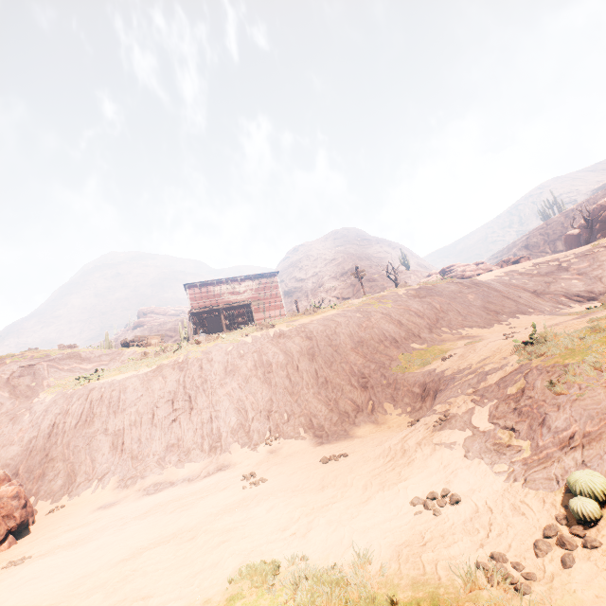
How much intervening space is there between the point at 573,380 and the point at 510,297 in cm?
1802

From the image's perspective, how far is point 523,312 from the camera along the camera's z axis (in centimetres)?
1734

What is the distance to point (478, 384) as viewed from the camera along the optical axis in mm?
7422

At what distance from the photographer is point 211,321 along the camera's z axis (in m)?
39.8

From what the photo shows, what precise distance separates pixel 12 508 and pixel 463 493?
11.4 meters

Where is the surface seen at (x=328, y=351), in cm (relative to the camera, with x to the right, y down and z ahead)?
(128, 249, 1549)

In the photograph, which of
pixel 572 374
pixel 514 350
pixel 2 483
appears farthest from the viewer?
pixel 2 483

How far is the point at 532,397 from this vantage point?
17.7 feet

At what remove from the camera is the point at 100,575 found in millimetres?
5199

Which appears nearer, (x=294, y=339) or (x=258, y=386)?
(x=258, y=386)

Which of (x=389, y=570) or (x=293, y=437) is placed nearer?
(x=389, y=570)

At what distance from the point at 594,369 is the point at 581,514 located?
2.44m

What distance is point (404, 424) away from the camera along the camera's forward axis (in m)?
10.5

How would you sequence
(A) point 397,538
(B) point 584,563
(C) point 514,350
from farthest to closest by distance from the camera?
(C) point 514,350, (A) point 397,538, (B) point 584,563

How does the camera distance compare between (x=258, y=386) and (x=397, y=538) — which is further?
(x=258, y=386)

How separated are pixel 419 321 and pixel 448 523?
14.0 m

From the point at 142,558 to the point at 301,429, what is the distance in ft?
23.5

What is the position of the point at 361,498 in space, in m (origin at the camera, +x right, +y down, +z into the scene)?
(1.08, 3.63, 5.63)

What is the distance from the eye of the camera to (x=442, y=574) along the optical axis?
11.0ft

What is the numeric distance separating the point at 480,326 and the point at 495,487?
13.3 metres

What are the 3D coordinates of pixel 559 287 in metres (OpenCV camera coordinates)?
(19.98, -1.22, 23.64)

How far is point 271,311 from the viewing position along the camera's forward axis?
33.9m

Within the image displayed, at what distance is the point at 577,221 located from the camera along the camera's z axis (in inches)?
2013
